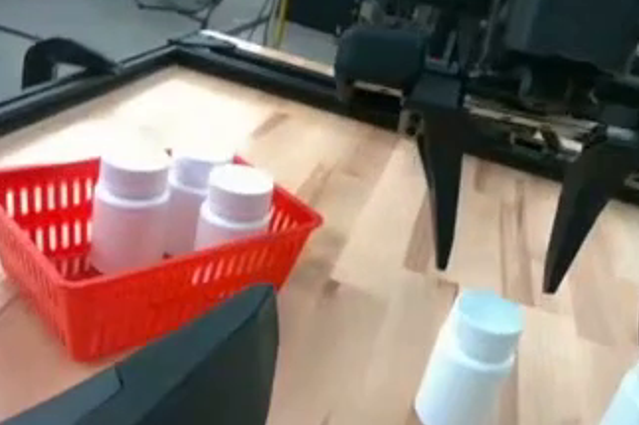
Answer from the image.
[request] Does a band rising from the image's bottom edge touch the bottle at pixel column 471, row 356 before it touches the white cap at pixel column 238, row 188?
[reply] Yes
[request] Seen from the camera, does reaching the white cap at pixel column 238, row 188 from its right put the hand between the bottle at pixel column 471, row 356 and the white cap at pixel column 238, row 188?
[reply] Yes
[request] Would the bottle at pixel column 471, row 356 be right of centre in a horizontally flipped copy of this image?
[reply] No
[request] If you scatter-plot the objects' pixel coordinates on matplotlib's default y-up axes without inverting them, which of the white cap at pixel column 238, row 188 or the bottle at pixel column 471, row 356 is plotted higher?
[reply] The bottle
